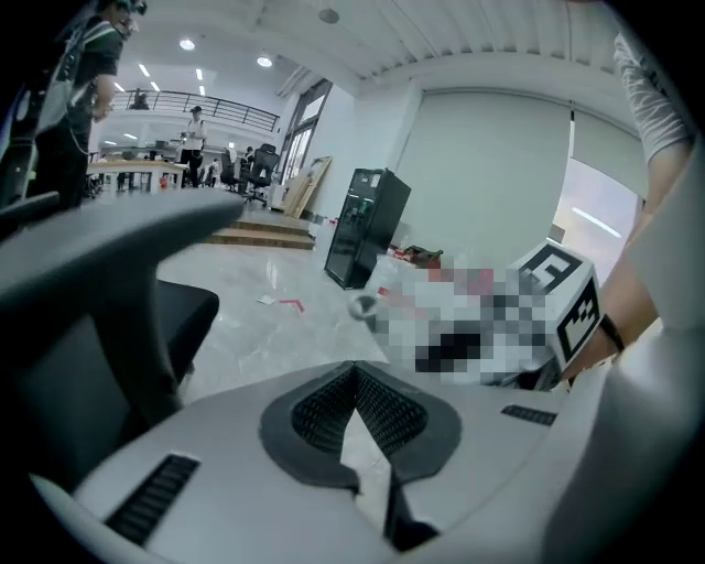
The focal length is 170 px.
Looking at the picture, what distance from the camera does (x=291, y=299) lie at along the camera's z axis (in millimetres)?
1140

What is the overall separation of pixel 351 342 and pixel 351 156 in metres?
2.493

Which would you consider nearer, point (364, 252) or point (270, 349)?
point (270, 349)

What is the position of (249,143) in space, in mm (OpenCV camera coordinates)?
(-4144, -5562, 4925)

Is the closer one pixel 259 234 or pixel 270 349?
pixel 270 349

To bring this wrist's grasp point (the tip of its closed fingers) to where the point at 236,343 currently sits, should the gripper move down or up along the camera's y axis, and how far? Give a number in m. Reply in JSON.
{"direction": "down", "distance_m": 0.241}

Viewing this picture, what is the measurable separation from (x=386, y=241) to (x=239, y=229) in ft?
5.928

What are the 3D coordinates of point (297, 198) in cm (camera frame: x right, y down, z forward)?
(-98.3, -149.7, 275.9)

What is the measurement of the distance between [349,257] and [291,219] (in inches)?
65.34

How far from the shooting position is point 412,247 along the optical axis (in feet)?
5.474

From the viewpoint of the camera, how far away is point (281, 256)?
1.779 metres

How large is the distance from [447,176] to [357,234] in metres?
1.165

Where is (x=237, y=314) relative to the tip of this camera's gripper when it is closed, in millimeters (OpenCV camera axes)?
(-659, 136, 716)

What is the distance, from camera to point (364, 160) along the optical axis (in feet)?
6.439

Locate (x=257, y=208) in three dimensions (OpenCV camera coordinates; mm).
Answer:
(-1674, -1280, 2567)

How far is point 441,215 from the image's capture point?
1.525m

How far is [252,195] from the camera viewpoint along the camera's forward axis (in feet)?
10.018

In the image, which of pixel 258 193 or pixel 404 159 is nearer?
pixel 404 159

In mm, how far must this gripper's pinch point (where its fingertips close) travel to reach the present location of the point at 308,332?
880

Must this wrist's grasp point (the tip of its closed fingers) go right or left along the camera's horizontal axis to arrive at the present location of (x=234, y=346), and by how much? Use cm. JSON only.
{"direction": "left", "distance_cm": 55.5}

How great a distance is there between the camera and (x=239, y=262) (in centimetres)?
133.7

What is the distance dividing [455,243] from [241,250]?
2181 millimetres

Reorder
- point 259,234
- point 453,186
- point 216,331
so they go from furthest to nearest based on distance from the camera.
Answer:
1. point 259,234
2. point 453,186
3. point 216,331

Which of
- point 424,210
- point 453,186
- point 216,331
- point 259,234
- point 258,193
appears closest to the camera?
point 216,331

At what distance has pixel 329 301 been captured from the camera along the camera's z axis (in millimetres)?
1290

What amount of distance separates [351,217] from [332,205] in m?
1.309

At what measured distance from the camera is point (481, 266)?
1296mm
